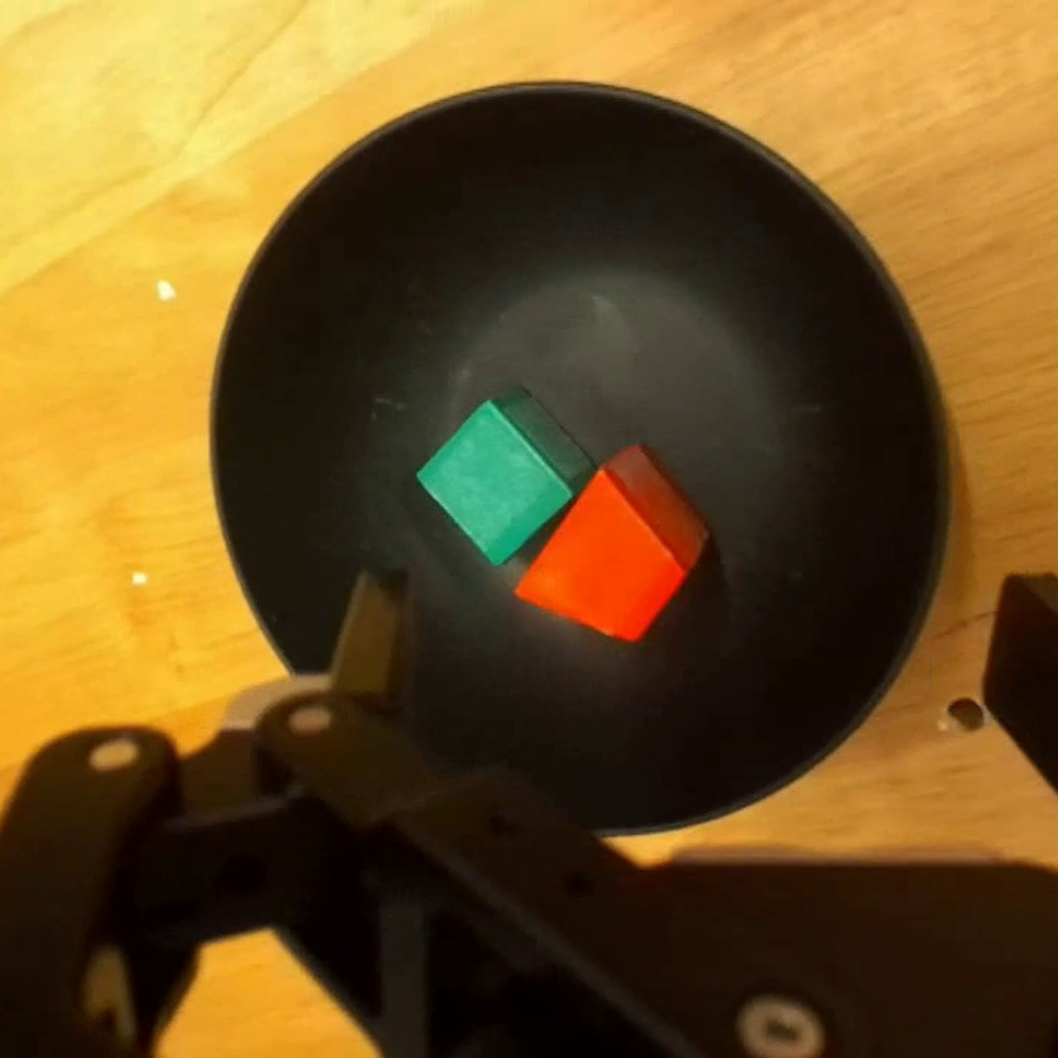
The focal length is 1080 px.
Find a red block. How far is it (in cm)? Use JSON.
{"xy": [616, 548], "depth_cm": 25.7}
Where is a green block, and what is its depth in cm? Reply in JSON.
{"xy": [501, 478], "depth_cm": 27.2}
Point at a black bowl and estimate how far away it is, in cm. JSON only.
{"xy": [597, 735], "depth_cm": 28.1}
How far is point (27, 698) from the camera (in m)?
0.411
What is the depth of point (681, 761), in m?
0.261
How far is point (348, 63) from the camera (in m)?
0.297
